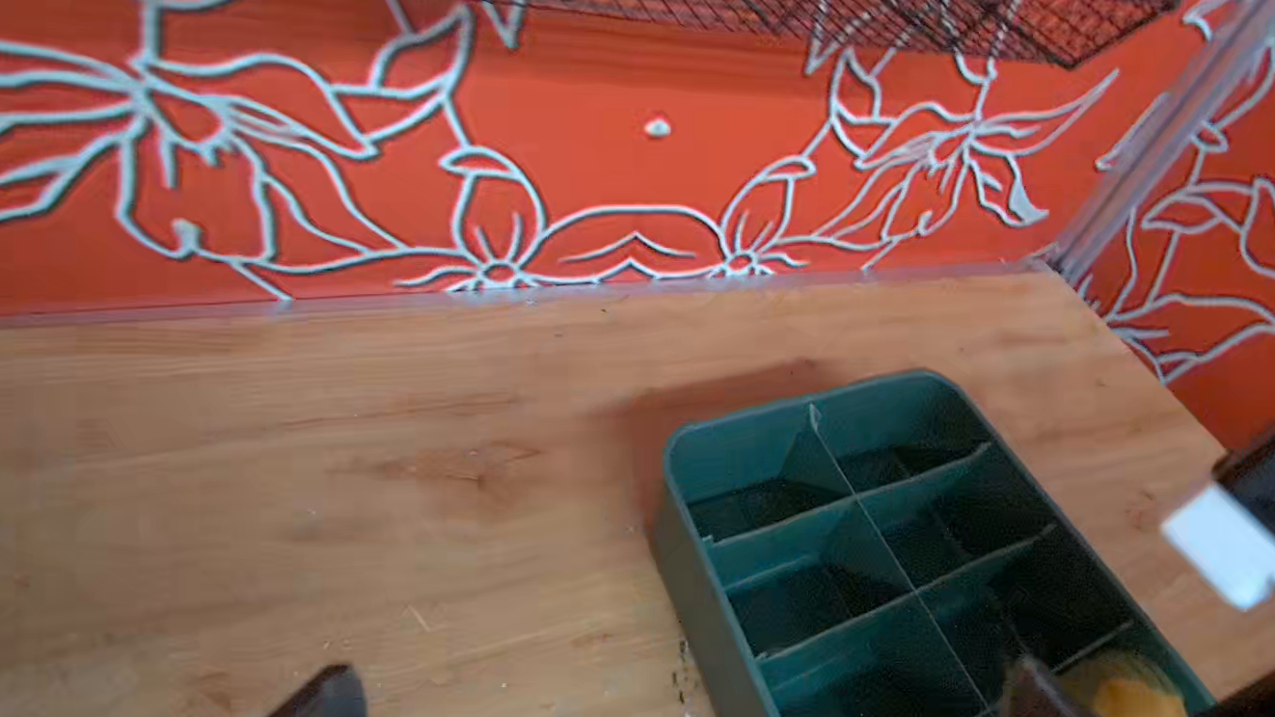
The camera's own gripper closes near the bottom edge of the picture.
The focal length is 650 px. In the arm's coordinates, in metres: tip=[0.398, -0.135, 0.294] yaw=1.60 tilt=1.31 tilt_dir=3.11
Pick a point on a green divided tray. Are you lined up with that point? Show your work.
Green divided tray: pixel (699, 621)
Where the gripper would land if lowered vertically: below the image
Gap right in the image ≈ 0.070 m
Gap up in the image ≈ 0.127 m
Image right, in the arm's axes = (cos(yaw), sin(yaw)) = (cos(1.60), sin(1.60)) = (-0.029, 1.000)
Image up, in the arm's axes = (-sin(yaw), cos(yaw)) = (-1.000, -0.029)
Move = gap right × image right + gap up × image up = 0.070 × (-0.029, 1.000) + 0.127 × (-1.000, -0.029) = (-0.129, 0.066) m
New position = tip + move = (0.398, -0.135) + (-0.129, 0.066) = (0.269, -0.069) m
Distance to move = √((-0.129)² + 0.066²) = 0.145 m
Lined up (within 0.02 m)? 0.145 ≥ 0.02, so no
